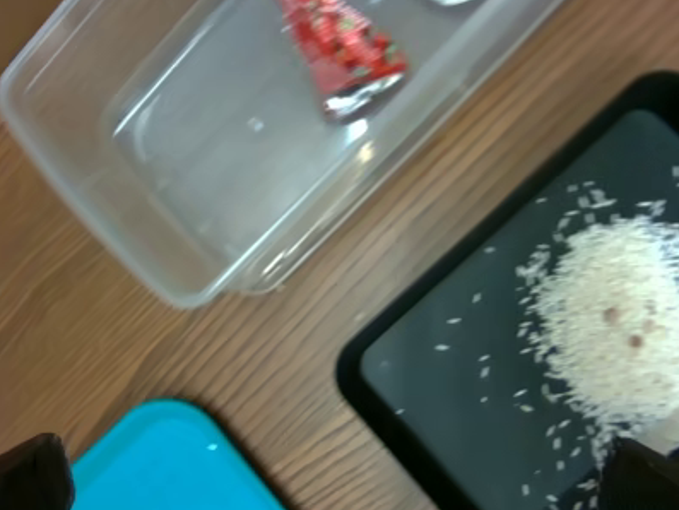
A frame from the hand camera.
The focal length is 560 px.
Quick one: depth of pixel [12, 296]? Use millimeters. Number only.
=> 433
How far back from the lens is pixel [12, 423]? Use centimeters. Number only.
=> 42.7
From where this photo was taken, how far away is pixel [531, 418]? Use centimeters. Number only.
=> 35.2
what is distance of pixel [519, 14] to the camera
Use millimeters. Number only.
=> 360
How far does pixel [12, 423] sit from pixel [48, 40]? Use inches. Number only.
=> 11.5
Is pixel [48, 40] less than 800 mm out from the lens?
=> Yes
